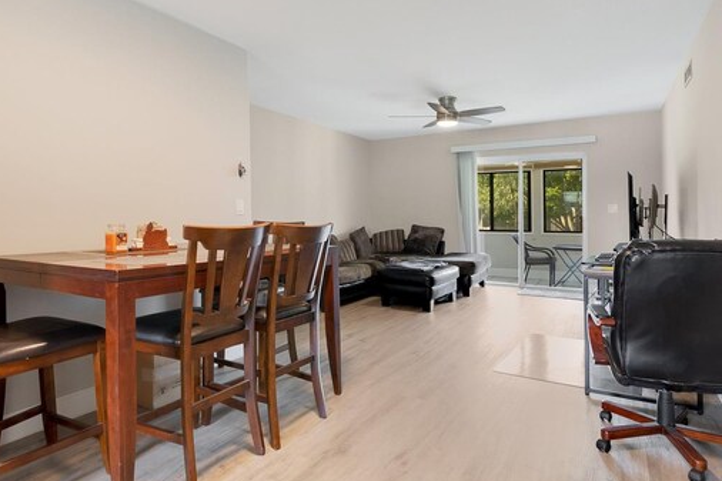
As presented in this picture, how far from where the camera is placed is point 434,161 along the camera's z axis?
7.33 metres

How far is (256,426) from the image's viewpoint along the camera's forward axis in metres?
2.08

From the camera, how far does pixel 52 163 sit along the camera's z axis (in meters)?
2.34

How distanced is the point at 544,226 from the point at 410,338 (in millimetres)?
3936

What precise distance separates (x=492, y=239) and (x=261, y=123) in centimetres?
414

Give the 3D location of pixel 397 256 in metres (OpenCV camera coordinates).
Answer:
(0.52, 0.22, 6.59)

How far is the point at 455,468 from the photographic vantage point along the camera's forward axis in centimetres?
200

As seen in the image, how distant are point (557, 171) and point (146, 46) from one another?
581 cm

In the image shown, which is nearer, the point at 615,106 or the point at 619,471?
the point at 619,471

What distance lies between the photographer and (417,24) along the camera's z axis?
3.07 metres

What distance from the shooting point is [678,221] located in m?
4.32

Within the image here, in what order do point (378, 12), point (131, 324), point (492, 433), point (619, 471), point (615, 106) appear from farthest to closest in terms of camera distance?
point (615, 106)
point (378, 12)
point (492, 433)
point (619, 471)
point (131, 324)

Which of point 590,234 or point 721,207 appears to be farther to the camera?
point 590,234

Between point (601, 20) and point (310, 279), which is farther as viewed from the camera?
point (601, 20)

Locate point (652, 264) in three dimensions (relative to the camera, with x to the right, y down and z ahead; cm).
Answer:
(118, 10, 186)

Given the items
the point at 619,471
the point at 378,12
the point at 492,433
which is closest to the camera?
the point at 619,471

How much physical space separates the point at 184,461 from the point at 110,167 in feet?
5.44

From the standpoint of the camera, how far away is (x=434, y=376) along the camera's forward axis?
3.12 m

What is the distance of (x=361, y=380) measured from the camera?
3039 mm

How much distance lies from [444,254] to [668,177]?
9.70 ft

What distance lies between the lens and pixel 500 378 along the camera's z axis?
3.06 metres

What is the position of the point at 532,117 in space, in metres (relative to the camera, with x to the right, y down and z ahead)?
(2.32, -1.66, 6.13)

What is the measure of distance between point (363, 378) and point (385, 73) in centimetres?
265
